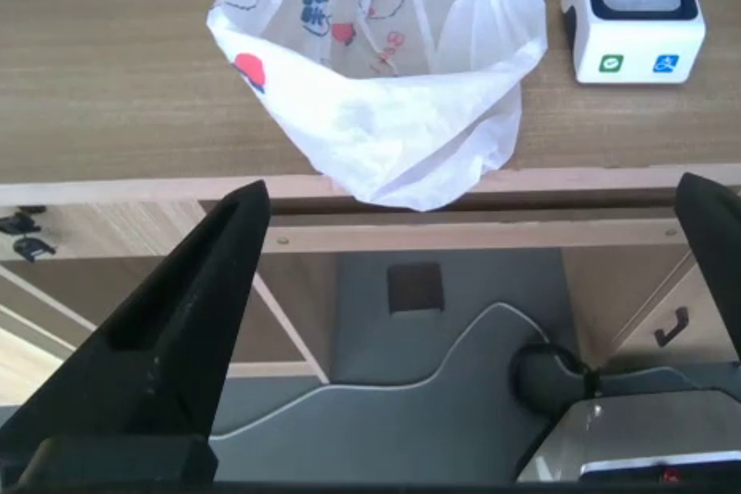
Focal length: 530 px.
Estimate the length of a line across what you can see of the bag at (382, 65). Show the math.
Actual size ≈ 22.7 cm
Endpoints: (234, 65), (535, 65)
Apparent size = 535 - 234 = 301 px
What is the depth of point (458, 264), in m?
1.152
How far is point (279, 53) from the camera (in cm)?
33.3
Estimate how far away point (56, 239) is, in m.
0.498
